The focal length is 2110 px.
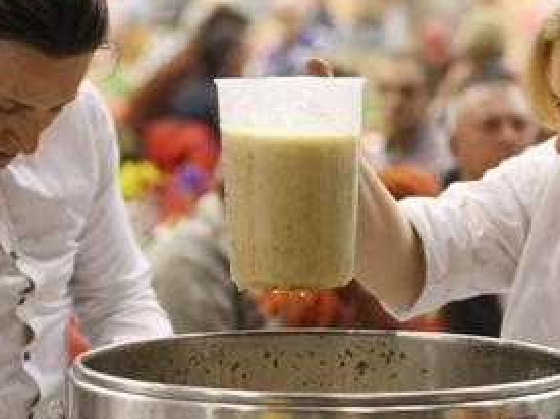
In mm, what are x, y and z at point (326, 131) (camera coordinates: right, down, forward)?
(46, -76, 2052)

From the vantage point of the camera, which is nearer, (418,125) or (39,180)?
(39,180)

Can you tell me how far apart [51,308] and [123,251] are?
0.14 meters

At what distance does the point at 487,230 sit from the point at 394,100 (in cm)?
491

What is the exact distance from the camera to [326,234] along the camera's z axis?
2069mm

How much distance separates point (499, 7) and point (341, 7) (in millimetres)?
1482

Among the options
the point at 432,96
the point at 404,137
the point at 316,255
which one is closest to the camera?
the point at 316,255

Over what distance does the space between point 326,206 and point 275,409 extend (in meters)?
0.29

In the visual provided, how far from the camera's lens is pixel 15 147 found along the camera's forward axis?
2460 mm

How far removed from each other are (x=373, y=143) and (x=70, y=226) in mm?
5266

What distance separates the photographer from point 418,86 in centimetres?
756

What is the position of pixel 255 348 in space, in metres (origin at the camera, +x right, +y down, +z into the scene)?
(-0.03, 0.15, 2.30)

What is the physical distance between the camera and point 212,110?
825 cm

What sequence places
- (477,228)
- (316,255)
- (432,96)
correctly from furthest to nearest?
(432,96)
(477,228)
(316,255)

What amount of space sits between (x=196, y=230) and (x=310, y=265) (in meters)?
2.45

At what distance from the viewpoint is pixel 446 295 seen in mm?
2630

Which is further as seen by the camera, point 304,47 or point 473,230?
point 304,47

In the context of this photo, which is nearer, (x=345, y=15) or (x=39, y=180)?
(x=39, y=180)

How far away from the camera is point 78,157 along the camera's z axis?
2.76 m

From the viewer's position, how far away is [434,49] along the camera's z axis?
39.2 ft

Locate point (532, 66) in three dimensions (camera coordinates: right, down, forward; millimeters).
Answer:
(304, -173, 2538)

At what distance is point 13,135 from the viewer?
2.45 m

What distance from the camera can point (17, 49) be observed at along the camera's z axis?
7.81 ft
